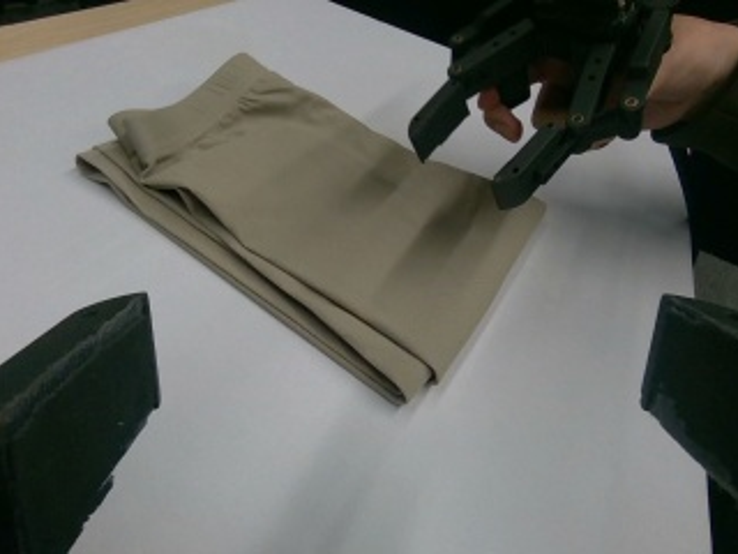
Operator: How far is the point at (324, 174) located from the point at (252, 342) (centimetres)?
Robot: 13.2
Operator: Between the point at (487, 77) and the point at (252, 342), which is at greater depth?
Robot: point at (487, 77)
Operator: Where along the depth axis is the point at (570, 241), counting from the camera (centimetres)?
Robot: 35.5
Operator: dist the point at (570, 241) to the point at (192, 98) (centimetres)?
Robot: 27.8
Operator: Has the point at (254, 100) got more than 90 cm of space between it and the camera? Write 1 for yes and 0 for no.
Robot: 0
Operator: Roughly how far is the point at (487, 77) from the point at (229, 238) in the actual scene (centimetres)?
Robot: 16.3
Operator: What's the distance to the point at (324, 174) from the camera position (centimetres)?
Robot: 32.0
Operator: depth of the point at (192, 98)
Give it in centimetres.
Robot: 33.2
